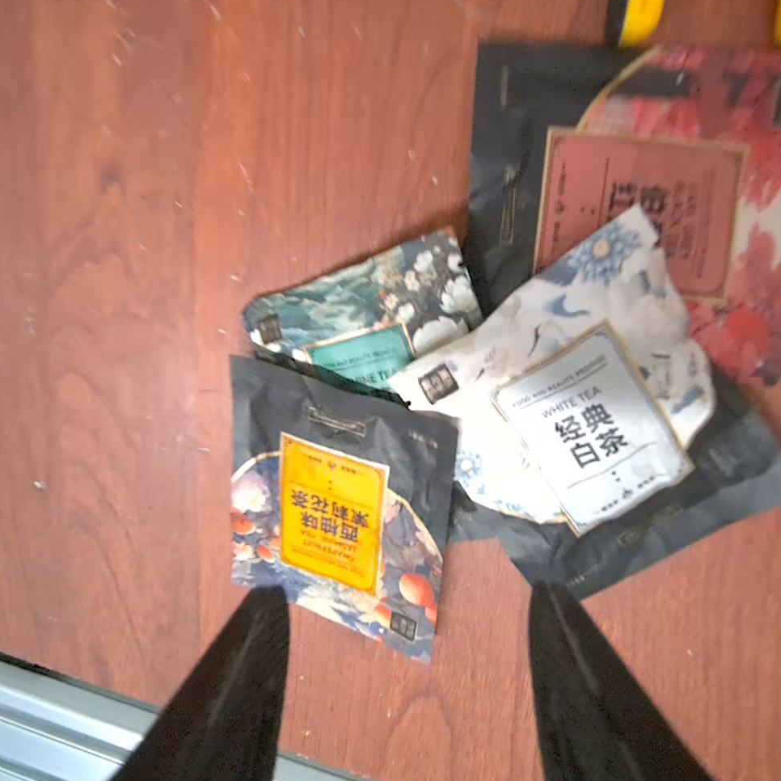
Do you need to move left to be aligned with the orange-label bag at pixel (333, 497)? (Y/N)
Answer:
Y
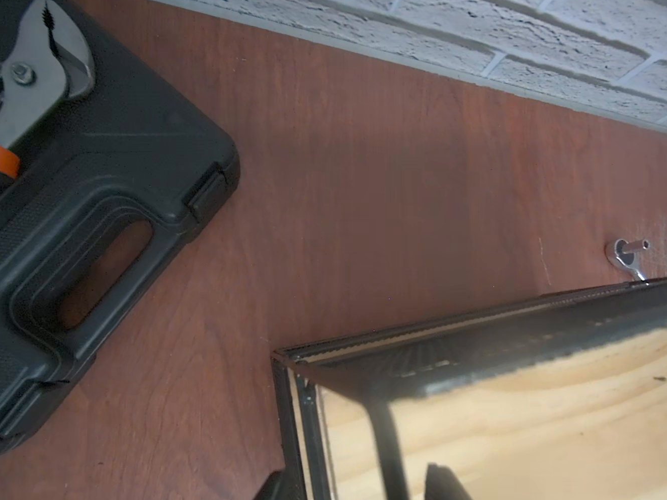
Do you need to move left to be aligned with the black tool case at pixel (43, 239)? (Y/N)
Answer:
Y
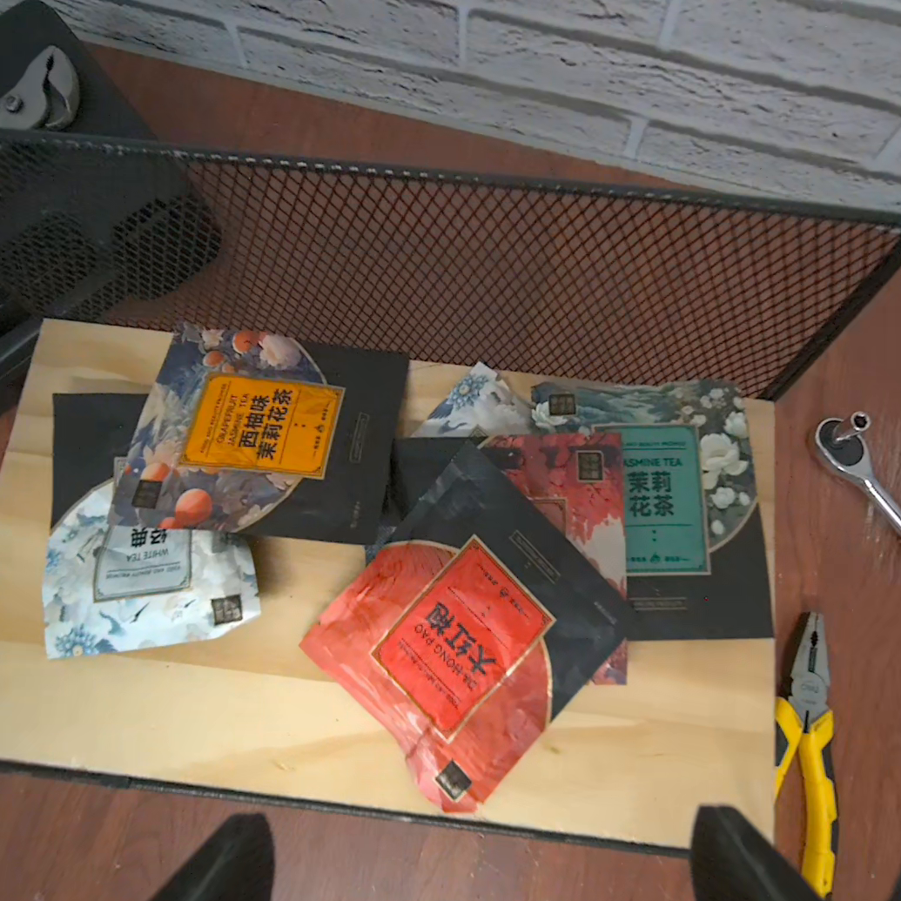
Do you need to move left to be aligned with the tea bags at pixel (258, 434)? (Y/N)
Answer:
Y
